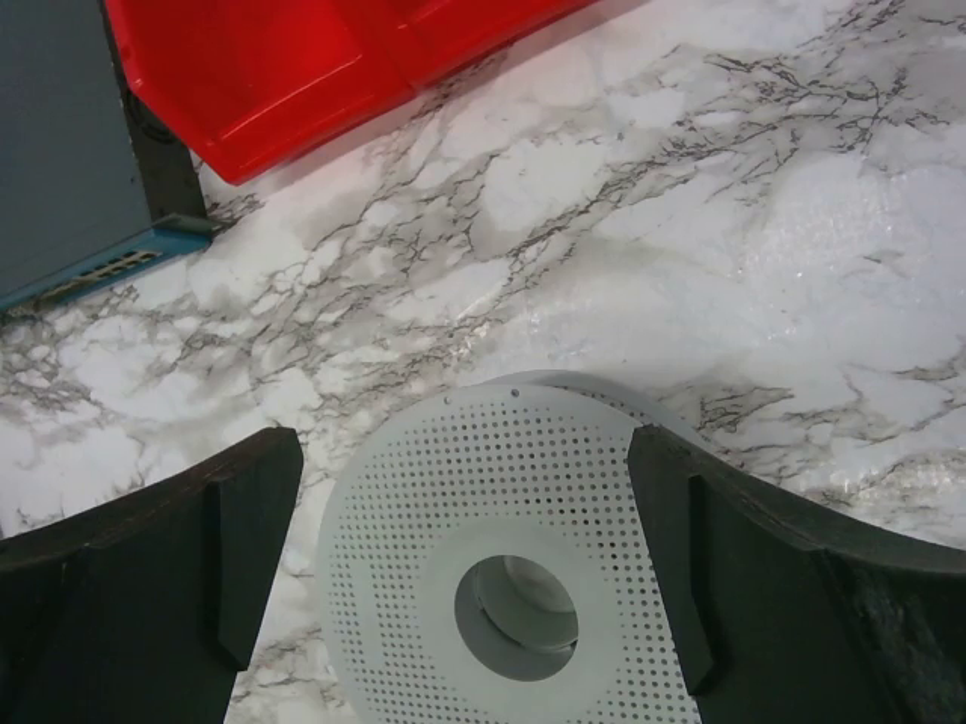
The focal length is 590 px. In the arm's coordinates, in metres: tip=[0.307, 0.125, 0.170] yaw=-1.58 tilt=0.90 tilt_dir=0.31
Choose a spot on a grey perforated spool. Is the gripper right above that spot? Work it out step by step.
Grey perforated spool: pixel (498, 471)
Going straight down, the gripper lands at: (558, 407)
Offset right in the image ≈ -0.025 m
Offset up in the image ≈ -0.026 m
Image right, in the arm's axes = (cos(yaw), sin(yaw)) = (cos(-1.58), sin(-1.58)) = (-0.009, -1.000)
Image up, in the arm's axes = (-sin(yaw), cos(yaw)) = (1.000, -0.009)
Move = offset right × image right + offset up × image up = -0.025 × (-0.009, -1.000) + (-0.026) × (1.000, -0.009) = (-0.026, 0.025) m
Target = tip + move = (0.307, 0.125) + (-0.026, 0.025) = (0.281, 0.150) m
Distance to move = √((-0.026)² + 0.025²) = 0.036 m
Lined up (within 0.02 m)? 0.036 ≥ 0.02, so no
